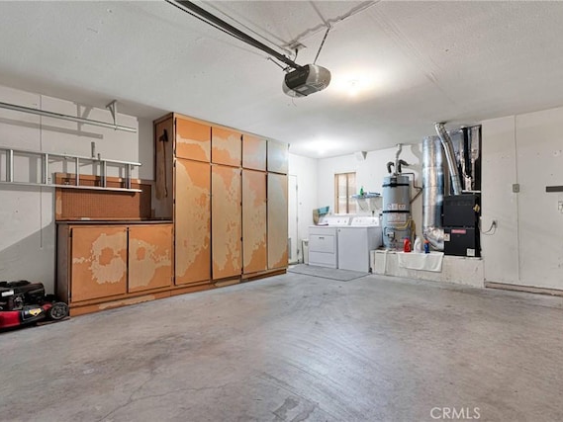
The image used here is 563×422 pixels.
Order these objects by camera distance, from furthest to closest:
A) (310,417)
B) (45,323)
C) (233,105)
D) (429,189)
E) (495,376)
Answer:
1. (429,189)
2. (233,105)
3. (45,323)
4. (495,376)
5. (310,417)

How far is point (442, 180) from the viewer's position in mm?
5121

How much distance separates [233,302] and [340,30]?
3.10 meters

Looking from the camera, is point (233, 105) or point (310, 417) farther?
point (233, 105)

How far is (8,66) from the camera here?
2793 millimetres

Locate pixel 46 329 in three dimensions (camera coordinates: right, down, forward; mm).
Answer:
(-2262, 1141, 2807)

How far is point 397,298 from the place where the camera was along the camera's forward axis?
12.5 feet

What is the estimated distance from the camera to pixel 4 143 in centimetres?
319

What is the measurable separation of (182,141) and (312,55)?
2.32 m

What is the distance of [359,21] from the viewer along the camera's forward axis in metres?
2.17

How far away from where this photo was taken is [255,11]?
6.76 feet

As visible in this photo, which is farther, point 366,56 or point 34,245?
point 34,245

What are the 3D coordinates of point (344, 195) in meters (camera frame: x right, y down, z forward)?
(1.51, -0.38, 6.96)

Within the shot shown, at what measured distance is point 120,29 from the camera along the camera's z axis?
7.39ft

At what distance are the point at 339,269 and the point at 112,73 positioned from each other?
4912mm

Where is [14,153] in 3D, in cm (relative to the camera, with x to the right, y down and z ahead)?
(-297, -64, 325)

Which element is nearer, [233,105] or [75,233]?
[75,233]

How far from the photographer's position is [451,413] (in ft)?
5.05

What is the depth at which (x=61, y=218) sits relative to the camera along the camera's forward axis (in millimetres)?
3557

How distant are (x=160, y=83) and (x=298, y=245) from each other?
4636mm

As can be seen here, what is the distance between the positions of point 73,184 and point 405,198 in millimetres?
5378

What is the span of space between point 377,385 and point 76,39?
3395mm

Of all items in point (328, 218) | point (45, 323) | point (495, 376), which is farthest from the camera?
point (328, 218)
